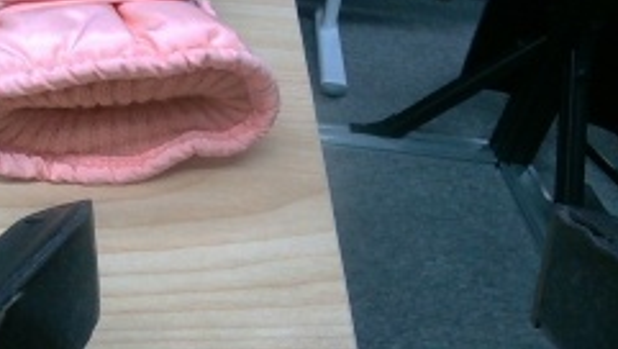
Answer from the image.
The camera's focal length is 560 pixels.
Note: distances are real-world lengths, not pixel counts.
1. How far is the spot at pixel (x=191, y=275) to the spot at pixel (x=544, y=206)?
approximately 46.8 inches
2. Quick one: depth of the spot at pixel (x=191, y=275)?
approximately 6.2 inches
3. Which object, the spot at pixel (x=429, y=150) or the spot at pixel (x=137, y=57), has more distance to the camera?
the spot at pixel (x=429, y=150)
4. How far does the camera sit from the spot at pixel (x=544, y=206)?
approximately 48.0 inches
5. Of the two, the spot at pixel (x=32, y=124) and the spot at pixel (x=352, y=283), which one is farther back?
the spot at pixel (x=352, y=283)
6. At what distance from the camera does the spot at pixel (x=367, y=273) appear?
approximately 39.3 inches
